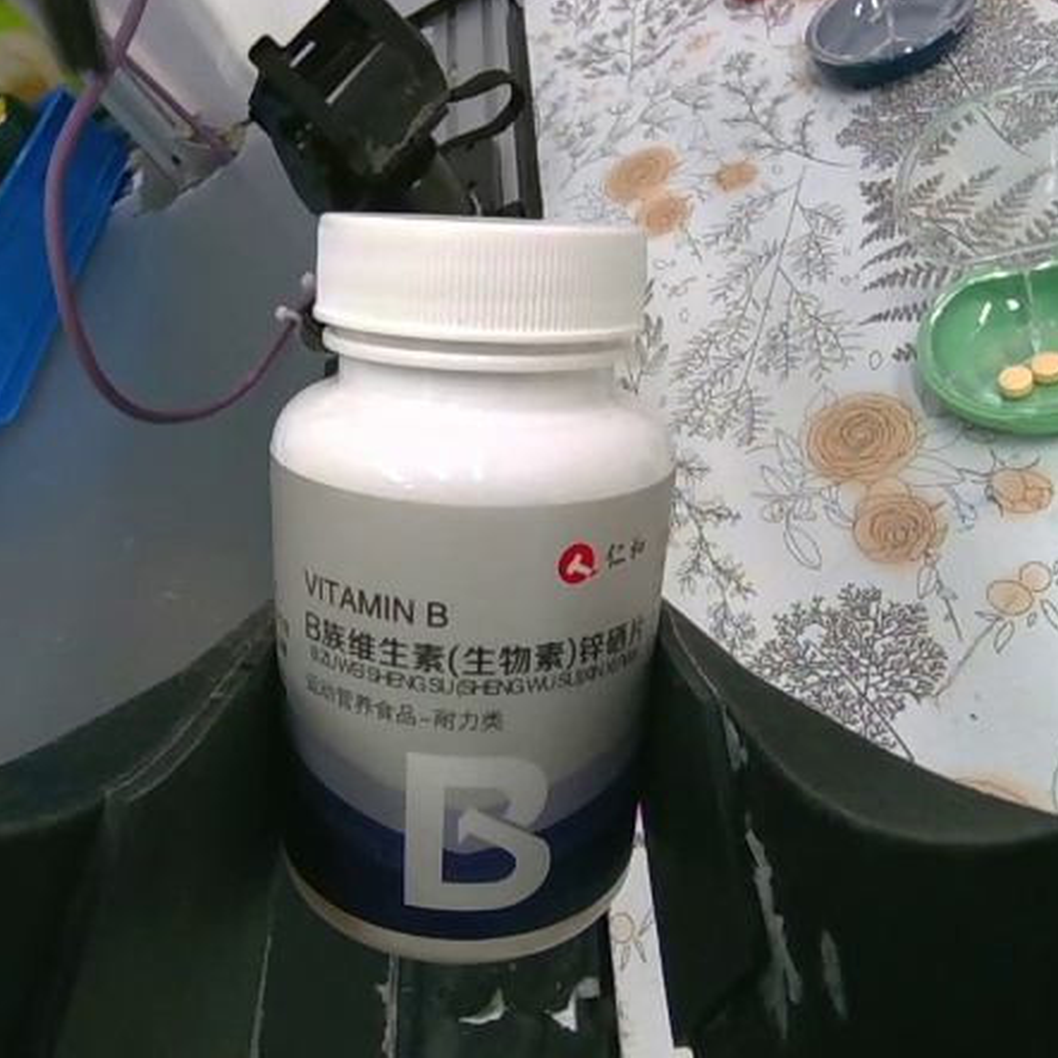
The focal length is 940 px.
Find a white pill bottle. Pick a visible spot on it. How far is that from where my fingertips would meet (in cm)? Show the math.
Where the fingertips would meet: pixel (469, 616), depth ≈ 14.9 cm
White pill bottle: pixel (474, 486), depth ≈ 9.6 cm
Ahead = object depth − fingertip depth = 9.6 − 14.9 = -5.3 cm
Right of the fingertips ≈ 0.1 cm
Down from the fingertips ≈ -2.0 cm
Straight-line distance = √(ahead² + right² + down²) = √((-5.3)² + 0.1² + (-2.0)²) = 5.7 cm
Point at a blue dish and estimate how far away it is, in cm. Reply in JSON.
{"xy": [894, 20], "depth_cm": 43.7}
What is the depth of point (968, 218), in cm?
37.0
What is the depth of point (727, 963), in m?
0.091
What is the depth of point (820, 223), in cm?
40.6
